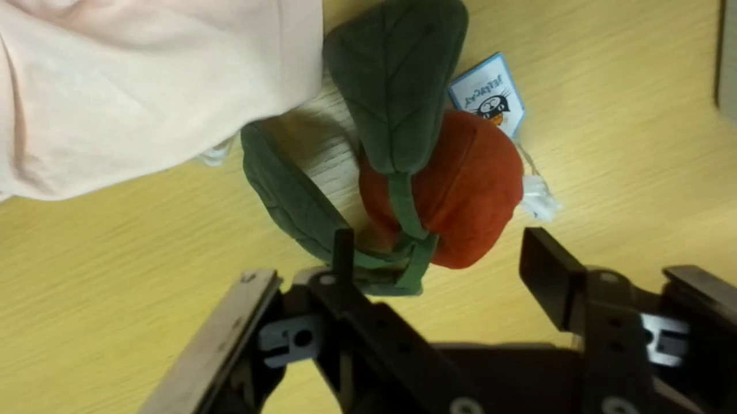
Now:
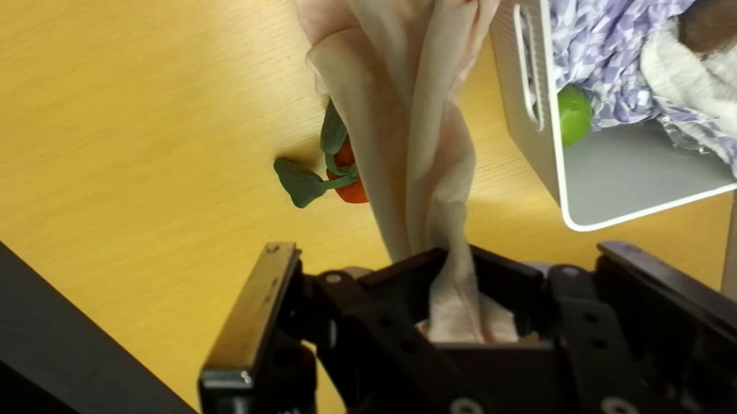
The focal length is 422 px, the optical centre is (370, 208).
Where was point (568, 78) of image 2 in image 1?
out of view
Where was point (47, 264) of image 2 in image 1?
out of view
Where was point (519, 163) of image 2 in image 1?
[708, 158]
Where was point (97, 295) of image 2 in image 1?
out of view
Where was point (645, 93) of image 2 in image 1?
out of view
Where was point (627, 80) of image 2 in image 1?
out of view
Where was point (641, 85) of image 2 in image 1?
out of view
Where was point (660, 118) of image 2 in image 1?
out of view
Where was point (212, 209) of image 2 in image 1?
[136, 288]
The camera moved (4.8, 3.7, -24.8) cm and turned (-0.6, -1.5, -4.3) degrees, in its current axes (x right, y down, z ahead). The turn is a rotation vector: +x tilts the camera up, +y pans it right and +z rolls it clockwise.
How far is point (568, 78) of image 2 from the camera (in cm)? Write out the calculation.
Match in image 1: out of view, so can't triangulate
Depth by eye ~ 36.9 cm
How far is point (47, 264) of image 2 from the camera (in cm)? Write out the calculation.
Match in image 1: out of view, so can't triangulate
Depth by eye ~ 55.8 cm
